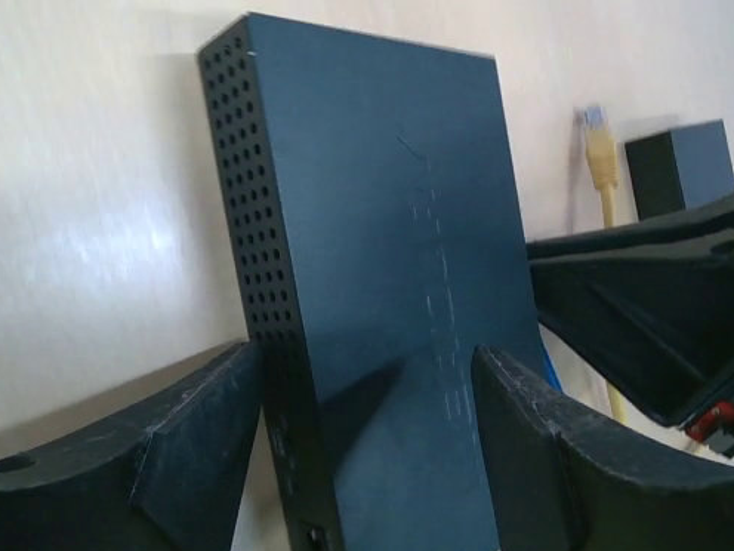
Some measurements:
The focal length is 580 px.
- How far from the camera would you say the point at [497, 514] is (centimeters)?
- Roughly 12.4 cm from the viewpoint.
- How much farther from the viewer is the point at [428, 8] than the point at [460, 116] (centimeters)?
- Roughly 3.6 cm farther from the camera.
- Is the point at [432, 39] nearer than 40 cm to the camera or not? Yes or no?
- yes
